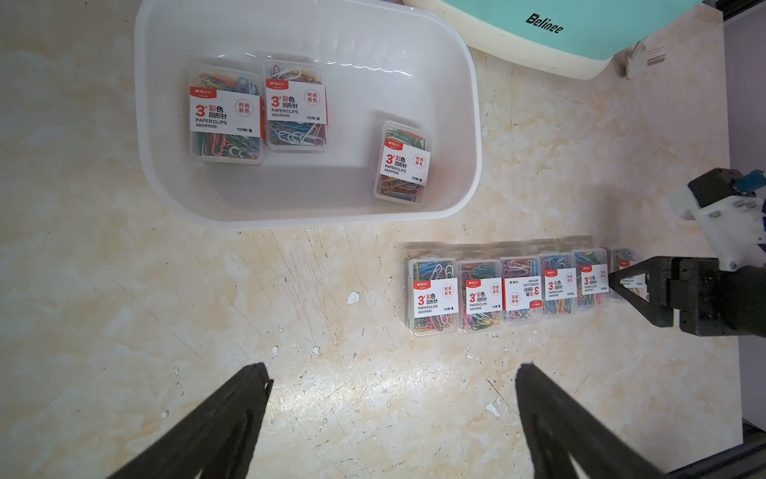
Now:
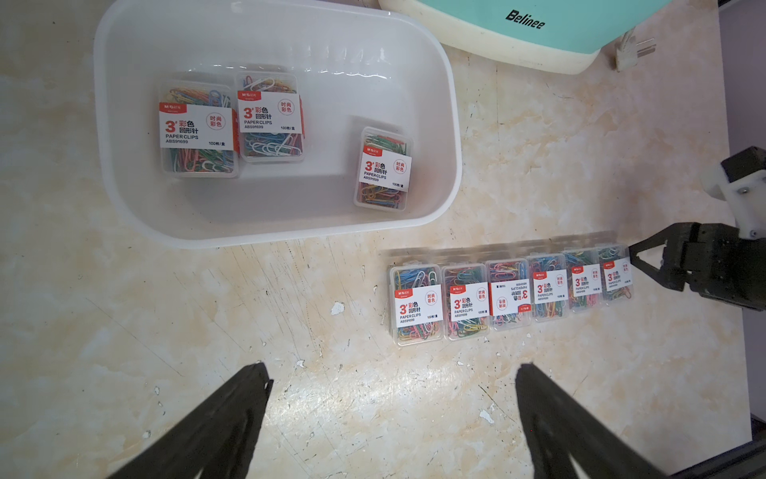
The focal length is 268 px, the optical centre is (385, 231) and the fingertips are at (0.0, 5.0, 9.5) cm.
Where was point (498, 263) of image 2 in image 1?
[511, 260]
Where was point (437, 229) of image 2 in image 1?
[451, 224]
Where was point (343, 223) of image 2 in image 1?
[362, 213]
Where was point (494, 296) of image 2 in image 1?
[507, 292]
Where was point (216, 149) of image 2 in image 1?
[243, 135]
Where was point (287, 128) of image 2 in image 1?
[312, 118]
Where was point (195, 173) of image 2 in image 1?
[221, 157]
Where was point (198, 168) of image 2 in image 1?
[225, 153]
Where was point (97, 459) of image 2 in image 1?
[116, 437]
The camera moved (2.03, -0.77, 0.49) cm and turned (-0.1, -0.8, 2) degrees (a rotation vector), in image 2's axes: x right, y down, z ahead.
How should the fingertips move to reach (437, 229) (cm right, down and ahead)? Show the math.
Same point in image 1: (451, 224)
Lens distortion: small
With the camera's turn undone = (451, 224) rotated by (0.1, 0.8, -2) degrees = (455, 221)
Parallax in x = 455 - 437 = 18 px
Pixels from centre = 455 - 385 = 70 px
Depth = (focal length * move right - pixels from centre * move ahead) / parallax = (268 * 2.03 - 70 * 0.49) / 18 = (544.04 - 34.3) / 18 = 509.74 / 18 = 28.3 cm
Right of the camera = (x - centre x) * depth / focal length = (437 - 385) * 28.3 / 268 = 5.5 cm
Down from the camera = (y - centre y) * depth / focal length = (229 - 231) * 28.3 / 268 = -0.2 cm
Offset = (right, down, depth) - fingertips = (5.5, -0.2, 28.3) - (0.0, 5.0, 9.5) = (5.5, -5.2, 18.8) cm
Between the fingers? no
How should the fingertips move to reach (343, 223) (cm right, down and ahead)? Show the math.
Same point in image 1: (362, 213)
Lens distortion: small
With the camera's turn undone = (362, 213) rotated by (0.1, 0.8, -2) degrees = (365, 213)
Parallax in x = 365 - 343 = 22 px
Pixels from centre = 365 - 385 = -20 px
Depth = (focal length * move right - pixels from centre * move ahead) / parallax = (268 * 2.03 - (-20) * 0.49) / 22 = (544.04 - (-9.8)) / 22 = 553.84 / 22 = 25.2 cm
Right of the camera = (x - centre x) * depth / focal length = (343 - 385) * 25.2 / 268 = -3.9 cm
Down from the camera = (y - centre y) * depth / focal length = (223 - 231) * 25.2 / 268 = -0.8 cm
Offset = (right, down, depth) - fingertips = (-3.9, -0.8, 25.2) - (0.0, 5.0, 9.5) = (-3.9, -5.8, 15.7) cm
Between the fingers? no
